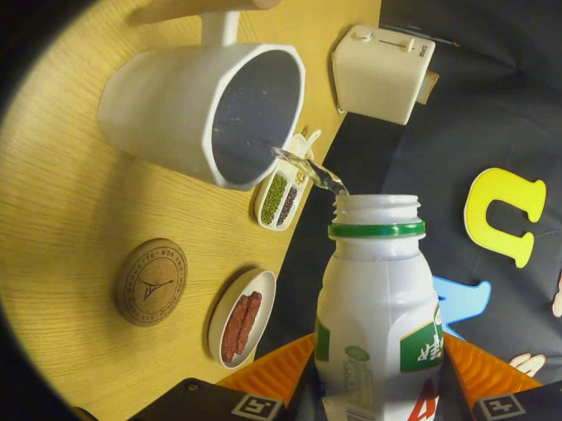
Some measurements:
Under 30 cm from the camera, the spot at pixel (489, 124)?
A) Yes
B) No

B

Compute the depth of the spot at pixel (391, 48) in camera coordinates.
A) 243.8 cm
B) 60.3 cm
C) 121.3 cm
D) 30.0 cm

D

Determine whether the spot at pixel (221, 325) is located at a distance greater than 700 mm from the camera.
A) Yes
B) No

B

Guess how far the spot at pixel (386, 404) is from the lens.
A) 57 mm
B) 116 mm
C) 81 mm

C

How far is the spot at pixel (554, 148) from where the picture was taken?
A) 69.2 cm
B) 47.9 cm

B

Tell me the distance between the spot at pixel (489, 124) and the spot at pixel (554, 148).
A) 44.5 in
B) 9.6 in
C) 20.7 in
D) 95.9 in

B

